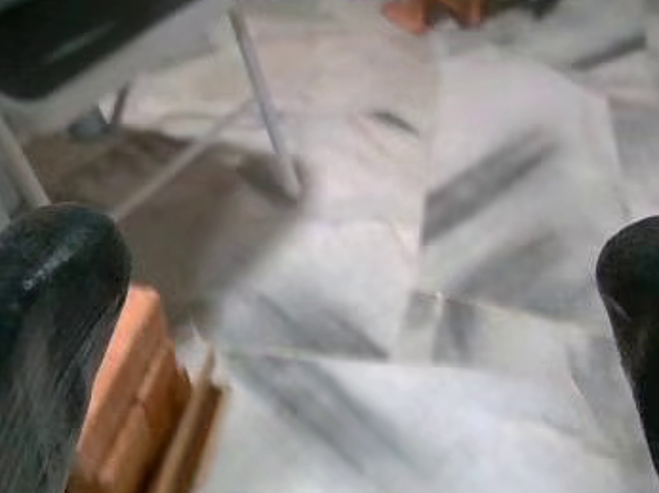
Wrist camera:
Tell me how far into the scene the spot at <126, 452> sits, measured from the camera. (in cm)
79.8

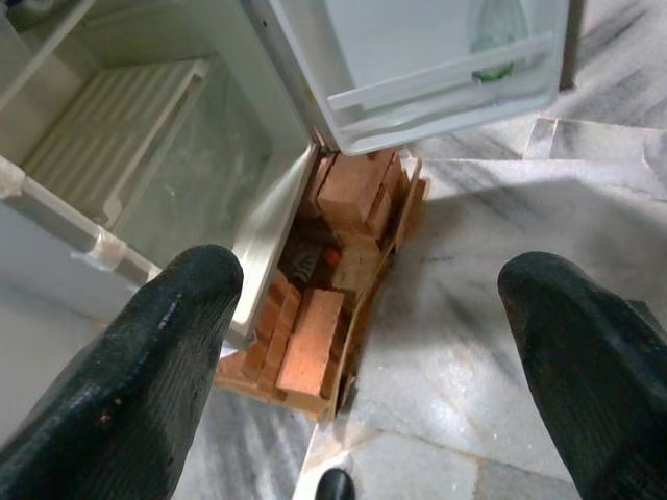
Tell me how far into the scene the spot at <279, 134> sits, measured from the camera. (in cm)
81.1

